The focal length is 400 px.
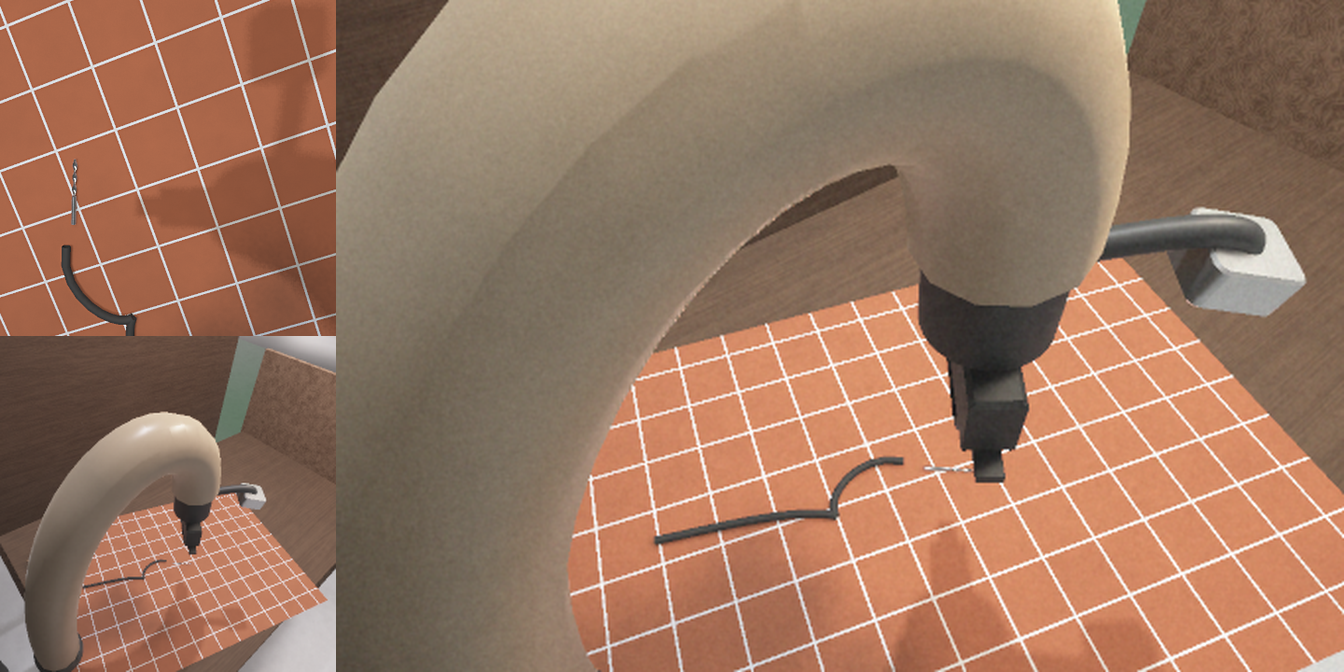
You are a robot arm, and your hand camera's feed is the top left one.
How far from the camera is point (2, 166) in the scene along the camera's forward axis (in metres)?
0.289

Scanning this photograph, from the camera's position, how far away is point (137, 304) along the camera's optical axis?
312 millimetres

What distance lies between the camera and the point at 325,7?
0.903 feet

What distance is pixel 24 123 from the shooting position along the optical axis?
0.932 ft

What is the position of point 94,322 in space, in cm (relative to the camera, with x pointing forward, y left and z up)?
(31.4, 5.9, -12.3)

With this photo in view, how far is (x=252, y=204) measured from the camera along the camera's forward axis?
11.78 inches

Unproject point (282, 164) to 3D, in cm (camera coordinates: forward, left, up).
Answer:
(29.4, -8.1, 0.2)

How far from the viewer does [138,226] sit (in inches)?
11.83

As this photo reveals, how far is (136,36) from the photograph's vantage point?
27.5 cm

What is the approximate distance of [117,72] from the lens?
27.9cm

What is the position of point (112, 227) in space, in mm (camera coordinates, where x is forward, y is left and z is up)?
(300, 42, -45)

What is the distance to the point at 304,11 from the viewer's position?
27.6cm
